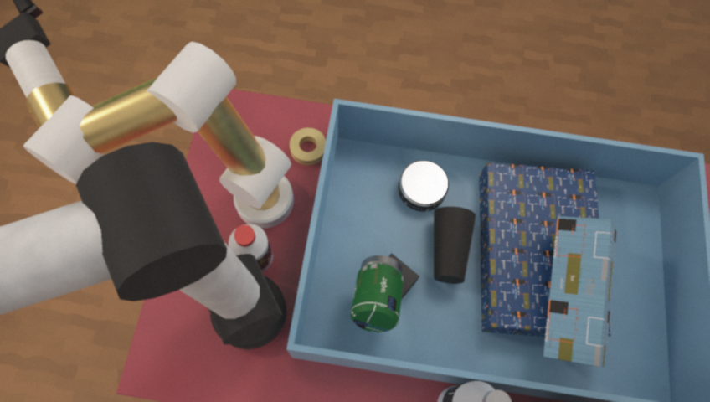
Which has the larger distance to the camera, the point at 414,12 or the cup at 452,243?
The point at 414,12 is further.
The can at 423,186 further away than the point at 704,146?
no
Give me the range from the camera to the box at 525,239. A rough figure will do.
I'd estimate 0.89 m.
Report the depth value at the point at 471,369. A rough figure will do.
The depth is 0.87 m.
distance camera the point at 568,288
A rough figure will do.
0.80 m.
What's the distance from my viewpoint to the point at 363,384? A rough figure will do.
Estimated at 0.85 m.
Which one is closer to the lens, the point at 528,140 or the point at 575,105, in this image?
Going with the point at 528,140.
